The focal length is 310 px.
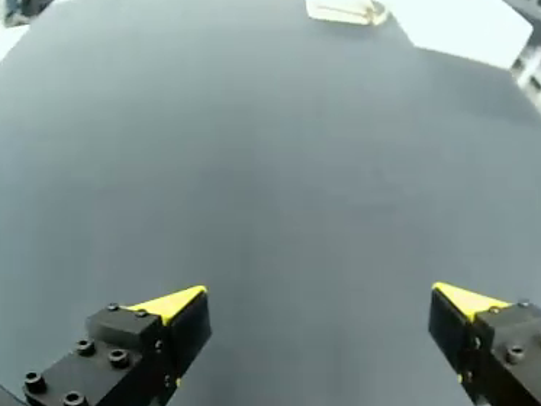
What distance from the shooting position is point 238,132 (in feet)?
1.22

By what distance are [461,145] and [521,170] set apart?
0.13m

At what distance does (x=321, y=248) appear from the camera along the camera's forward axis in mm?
300

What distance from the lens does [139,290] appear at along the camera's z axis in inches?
10.41

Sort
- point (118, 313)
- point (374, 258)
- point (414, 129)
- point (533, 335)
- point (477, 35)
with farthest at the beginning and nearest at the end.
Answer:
point (477, 35) → point (414, 129) → point (374, 258) → point (118, 313) → point (533, 335)

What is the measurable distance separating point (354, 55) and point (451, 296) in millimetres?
501

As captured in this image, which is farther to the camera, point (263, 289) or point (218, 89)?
point (218, 89)

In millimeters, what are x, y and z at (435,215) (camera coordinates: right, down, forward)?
(194, 18, 328)

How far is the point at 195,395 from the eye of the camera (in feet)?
0.72

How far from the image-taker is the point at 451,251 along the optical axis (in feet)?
0.99

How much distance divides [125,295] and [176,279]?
0.177 feet

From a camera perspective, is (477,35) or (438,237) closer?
(438,237)

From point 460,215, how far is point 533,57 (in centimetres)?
223.7

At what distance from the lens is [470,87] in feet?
1.59

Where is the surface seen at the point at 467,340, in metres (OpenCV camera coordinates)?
(0.058, 0.044, 0.073)

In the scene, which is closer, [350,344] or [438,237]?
[350,344]

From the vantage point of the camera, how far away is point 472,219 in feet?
1.07

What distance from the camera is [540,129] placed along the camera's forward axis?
45.0 cm

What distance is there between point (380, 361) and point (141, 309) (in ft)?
0.77

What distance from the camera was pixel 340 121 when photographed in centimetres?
39.6

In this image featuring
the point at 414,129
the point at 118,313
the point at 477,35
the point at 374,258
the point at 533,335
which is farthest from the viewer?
the point at 477,35

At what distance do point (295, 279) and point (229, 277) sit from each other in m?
0.06

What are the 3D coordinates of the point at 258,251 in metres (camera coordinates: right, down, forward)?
(-0.012, 0.047, 0.295)
